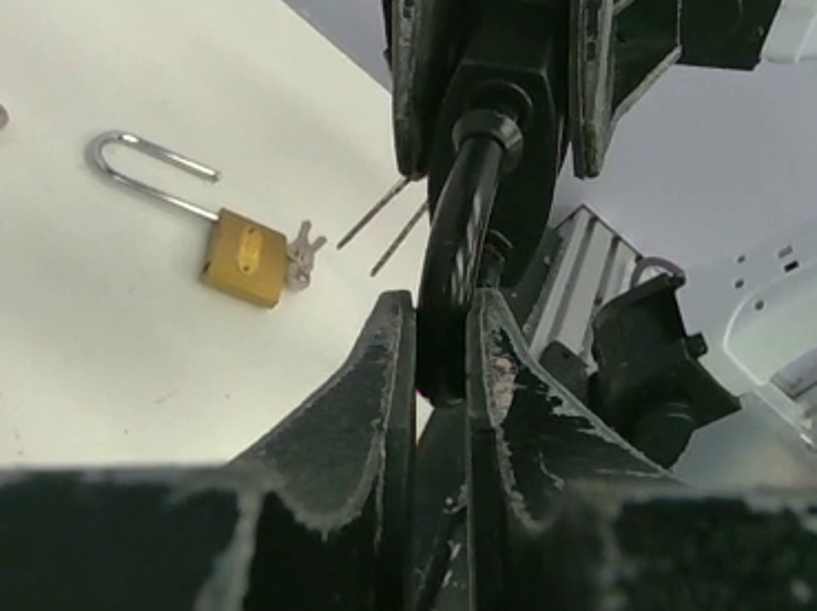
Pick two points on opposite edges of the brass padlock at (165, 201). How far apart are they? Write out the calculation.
Actual span ≈ 14.8 cm
Endpoints: (87, 158), (309, 282)
Span in pixels = √((309 - 87)² + (282 - 158)²) = 254 px
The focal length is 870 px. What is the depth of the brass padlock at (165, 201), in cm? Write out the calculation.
Distance = focal length · actual span / span in pixels = 870 · 14.8 / 254 = 50.7 cm
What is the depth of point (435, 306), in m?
0.137
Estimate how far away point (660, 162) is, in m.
0.795
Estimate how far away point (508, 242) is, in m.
0.180
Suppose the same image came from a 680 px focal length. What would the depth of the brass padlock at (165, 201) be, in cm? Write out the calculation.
Distance = focal length · actual span / span in pixels = 680 · 14.8 / 254 = 39.6 cm
